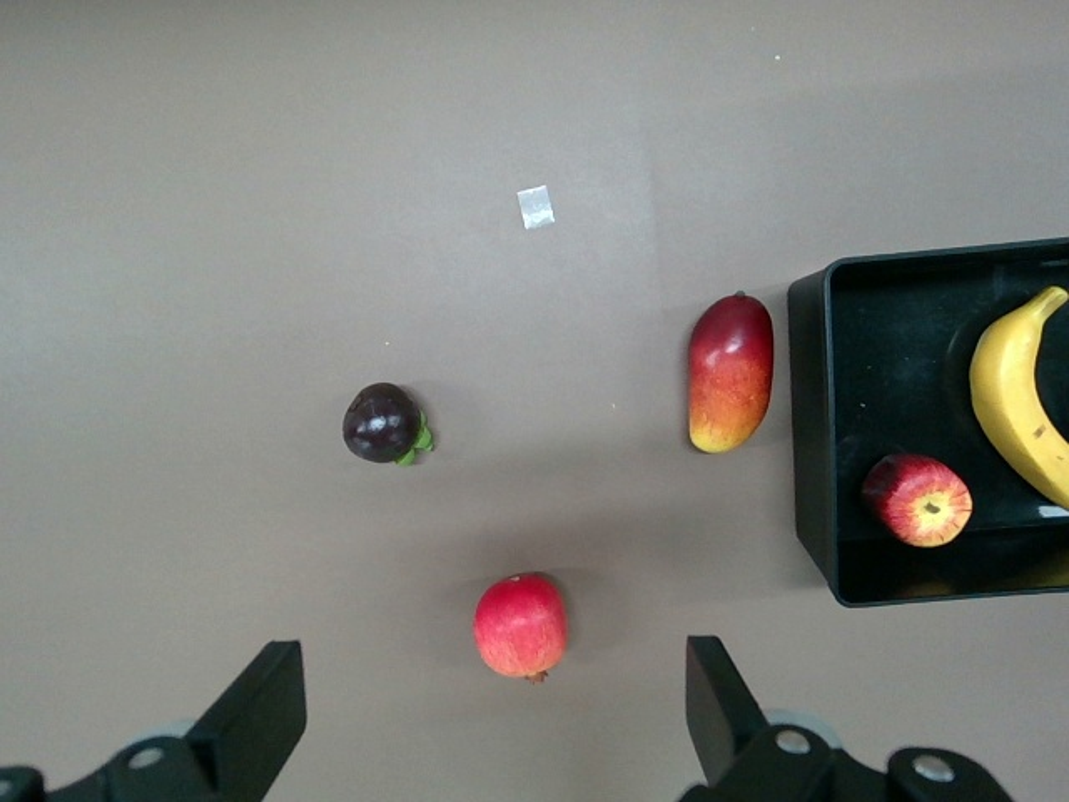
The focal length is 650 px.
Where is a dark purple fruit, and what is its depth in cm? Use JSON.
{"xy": [385, 426], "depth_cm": 48.5}
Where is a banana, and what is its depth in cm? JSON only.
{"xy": [1008, 405], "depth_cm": 48.9}
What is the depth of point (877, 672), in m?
0.56
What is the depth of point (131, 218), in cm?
52.2
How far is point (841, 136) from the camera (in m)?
0.49
